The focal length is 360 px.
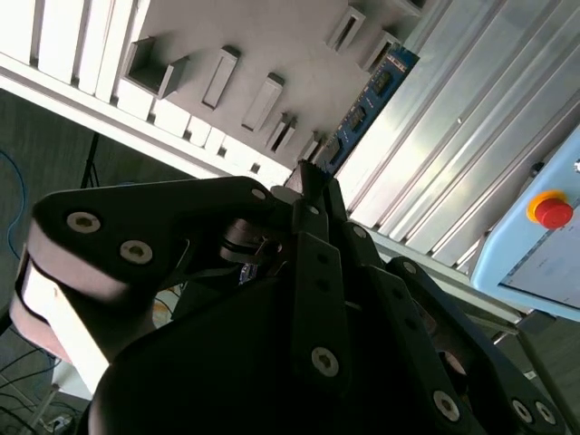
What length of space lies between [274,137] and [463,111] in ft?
0.613

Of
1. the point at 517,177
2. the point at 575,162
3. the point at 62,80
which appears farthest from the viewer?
the point at 517,177

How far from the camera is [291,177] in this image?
164 mm

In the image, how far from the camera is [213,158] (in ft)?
1.283

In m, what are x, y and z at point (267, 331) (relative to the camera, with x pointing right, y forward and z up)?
(-0.004, 0.076, -0.025)

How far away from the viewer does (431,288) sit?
0.119 meters

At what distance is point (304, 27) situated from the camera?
1.025 feet

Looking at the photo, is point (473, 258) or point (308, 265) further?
point (473, 258)

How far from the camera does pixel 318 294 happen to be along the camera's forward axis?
8.3 cm

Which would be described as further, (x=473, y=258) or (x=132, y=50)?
(x=473, y=258)

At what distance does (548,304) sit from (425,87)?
0.306 m

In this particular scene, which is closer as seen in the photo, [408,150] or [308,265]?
[308,265]

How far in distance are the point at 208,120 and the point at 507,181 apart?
12.70 inches

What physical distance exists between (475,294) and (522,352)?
1455 mm

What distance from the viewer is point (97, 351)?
65mm

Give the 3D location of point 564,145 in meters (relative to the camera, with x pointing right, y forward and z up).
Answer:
(0.253, 0.326, 0.064)

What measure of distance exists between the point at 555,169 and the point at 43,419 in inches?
116.64

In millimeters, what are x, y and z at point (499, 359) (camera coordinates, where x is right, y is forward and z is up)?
(57, 97, -39)

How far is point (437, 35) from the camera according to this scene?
12.41 inches

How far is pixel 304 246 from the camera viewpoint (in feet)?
0.323

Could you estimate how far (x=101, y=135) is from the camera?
1.279 m

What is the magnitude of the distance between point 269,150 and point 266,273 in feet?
0.835

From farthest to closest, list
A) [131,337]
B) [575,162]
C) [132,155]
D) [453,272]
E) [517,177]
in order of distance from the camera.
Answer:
[132,155]
[453,272]
[517,177]
[575,162]
[131,337]
